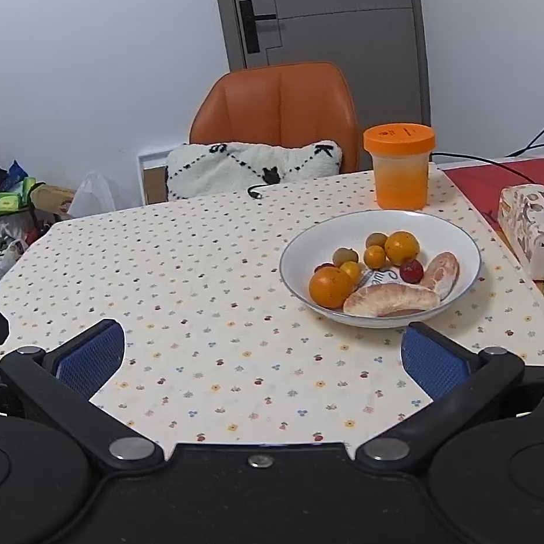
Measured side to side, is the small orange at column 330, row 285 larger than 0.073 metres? Nope
